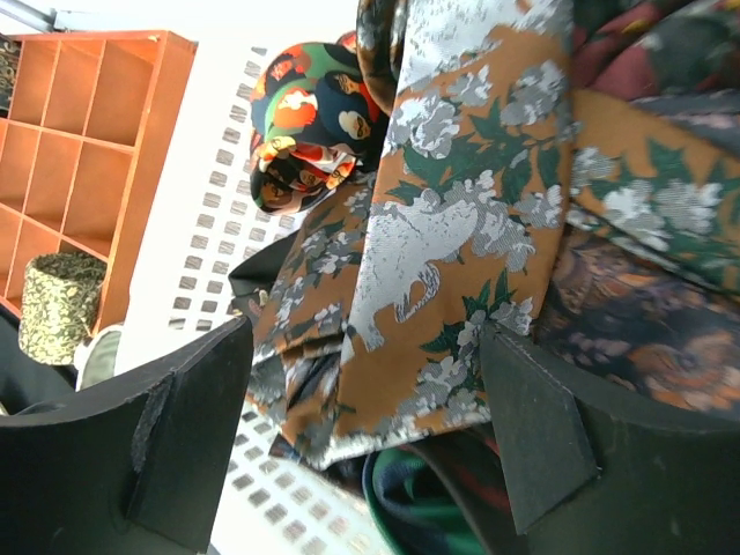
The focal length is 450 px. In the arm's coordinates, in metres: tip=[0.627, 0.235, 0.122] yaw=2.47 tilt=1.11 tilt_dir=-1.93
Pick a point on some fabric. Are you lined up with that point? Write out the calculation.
Fabric: pixel (317, 120)
Spot straight below the gripper: (363, 331)
Gap right in the image ~ -0.019 m
Gap up in the image ~ 0.077 m
Image right, in the arm's axes = (cos(yaw), sin(yaw)) = (cos(2.47), sin(2.47)) = (-0.783, 0.622)
Image up, in the arm's axes = (-sin(yaw), cos(yaw)) = (-0.622, -0.783)
Move = gap right * image right + gap up * image up = -0.019 * (-0.783, 0.622) + 0.077 * (-0.622, -0.783) = (-0.033, -0.072) m
Target = tip + move = (0.627, 0.235) + (-0.033, -0.072) = (0.594, 0.163) m
Distance to move = sqrt((-0.033)**2 + (-0.072)**2) = 0.079 m
Lined up (within 0.02 m)? 0.079 >= 0.02, so no
